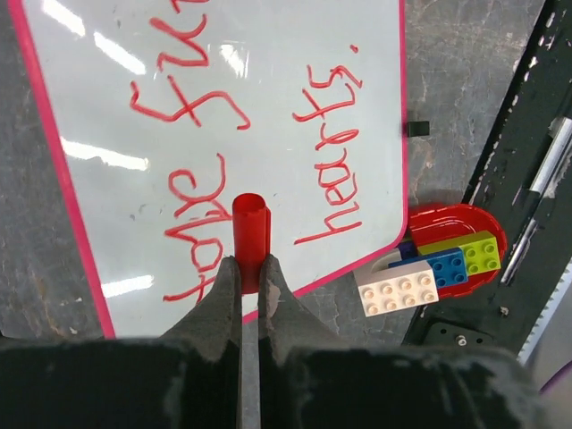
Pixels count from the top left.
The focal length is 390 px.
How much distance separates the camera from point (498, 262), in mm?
Estimated at 360 mm.
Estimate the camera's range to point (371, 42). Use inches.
Point (371, 42) sits about 12.0 in away.
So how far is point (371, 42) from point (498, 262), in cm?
Best guess: 22.3 cm.
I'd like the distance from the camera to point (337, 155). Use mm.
Looks like 303 mm.
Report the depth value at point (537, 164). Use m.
The camera is 0.380 m from point (537, 164).
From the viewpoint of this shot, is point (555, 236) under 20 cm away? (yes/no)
No.
